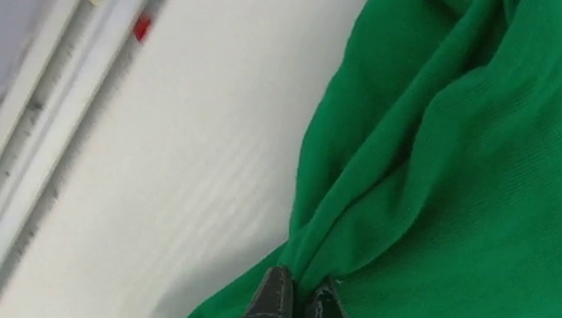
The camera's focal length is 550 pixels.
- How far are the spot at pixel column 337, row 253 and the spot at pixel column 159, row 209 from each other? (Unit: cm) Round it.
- 8 cm.
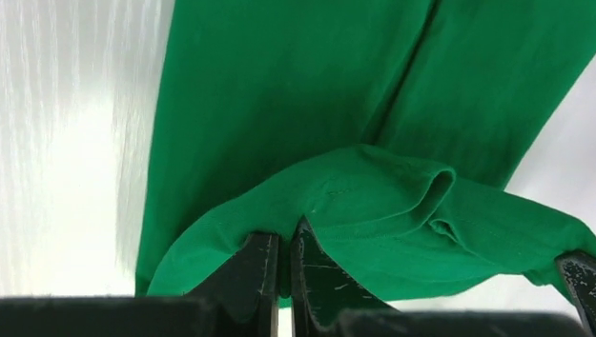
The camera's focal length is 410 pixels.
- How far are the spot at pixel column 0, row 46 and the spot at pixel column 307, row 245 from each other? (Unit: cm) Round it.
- 14 cm.
